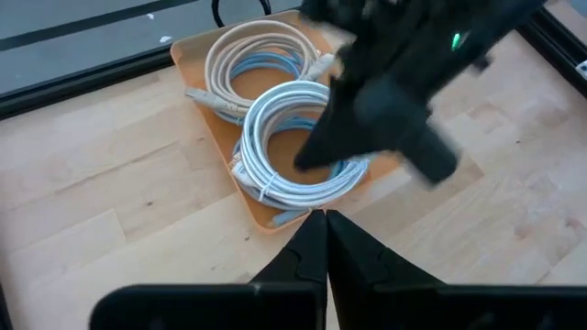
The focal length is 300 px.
- Where along the depth axis is the cream coil @ [221, 55], counting from the camera? No need to be exact.
- The camera is 37 cm from the cream coil @ [221, 55].
- the depth at the spot at [95, 113]? No need to be exact.
- Looks like 37 cm.
- So how far away from us is the spot at [186, 272] in this picture? No need to be exact.
- 32 cm or so.
- checking depth order, the spot at [249, 214] or the spot at [341, 22] nearer the camera?
- I'd say the spot at [341, 22].
- Of the two, the spot at [208, 21] and the spot at [564, 93], which one is farther back?
- Probably the spot at [208, 21].
- Looking at this photo, what's the depth of the spot at [436, 145]? No need to be exact.
- It's 14 cm away.
- Measure the straight-line distance from the cream coil @ [221, 55] to the spot at [186, 272]. No need to be exact.
- It's about 26 cm.
